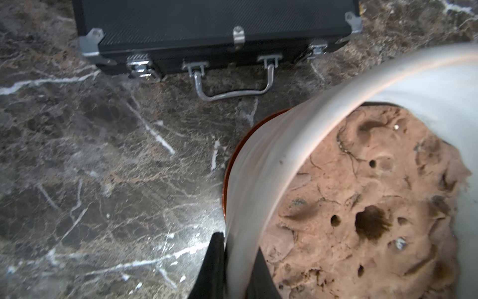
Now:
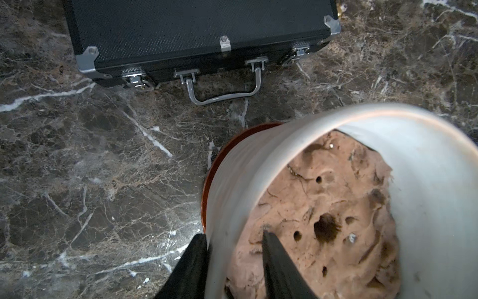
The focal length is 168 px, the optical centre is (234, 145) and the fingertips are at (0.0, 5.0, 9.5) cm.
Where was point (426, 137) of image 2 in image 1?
out of view
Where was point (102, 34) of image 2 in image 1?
[109, 18]
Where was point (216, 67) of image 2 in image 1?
[226, 62]
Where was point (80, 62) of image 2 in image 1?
[82, 44]
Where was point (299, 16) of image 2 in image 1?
[319, 11]
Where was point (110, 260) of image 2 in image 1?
[102, 260]
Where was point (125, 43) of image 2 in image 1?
[131, 28]
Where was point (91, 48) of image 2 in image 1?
[96, 30]
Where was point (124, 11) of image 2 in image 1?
out of view
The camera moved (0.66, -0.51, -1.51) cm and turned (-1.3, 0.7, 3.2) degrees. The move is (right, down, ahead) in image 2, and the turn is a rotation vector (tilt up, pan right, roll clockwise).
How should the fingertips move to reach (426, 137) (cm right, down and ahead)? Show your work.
In image 1: out of view, so can't triangulate
Depth ≈ 9.9 cm
Right of the camera = (x − centre x) × depth / focal length = (426 − 234) × 9.9 / 168 = 11.3 cm
Down from the camera = (y − centre y) × depth / focal length = (137 − 145) × 9.9 / 168 = -0.5 cm
From the fingertips = (right, down, depth) − fingertips = (11.3, -0.5, 9.9) − (0.0, 5.0, 9.5) = (11.3, -5.5, 0.4) cm
Between the fingers? no
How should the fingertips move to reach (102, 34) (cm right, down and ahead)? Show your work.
In image 1: (109, 18)
Lens distortion: small
Without the rotation = (109, 18) rotated by (1.3, -0.7, -3.2) degrees = (96, 18)
Parallax in y = 18 − 34 = -16 px
Pixels from centre = 18 − 145 = -127 px
Depth = (focal length × move down − pixels from centre × move ahead) / parallax = (168 × (-0.51) − (-127) × (-1.51)) / (-16) = (-85.68 − 191.77) / (-16) = -277.45 / (-16) = 17.3 cm
Right of the camera ≈ -13.6 cm
Down from the camera ≈ -10.7 cm
From the fingertips = (right, down, depth) − fingertips = (-13.6, -10.7, 17.3) − (0.0, 5.0, 9.5) = (-13.6, -15.7, 7.8) cm
Between the fingers? no
